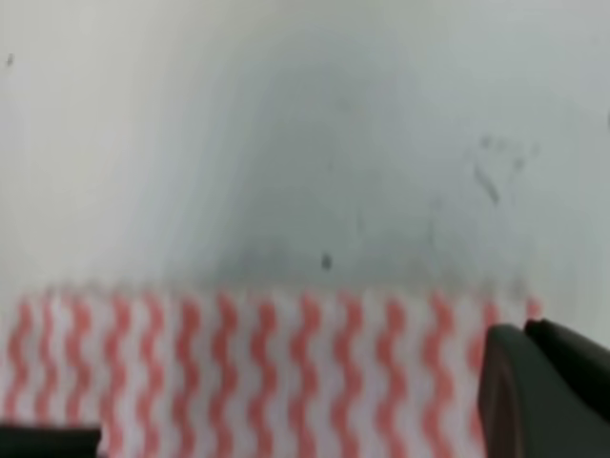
straight-line distance point (405, 194) to point (178, 100) (centimetres)	9.5
point (354, 270) distance to camera (centimetres)	18.7
camera depth of point (237, 157) (centimetres)	20.5
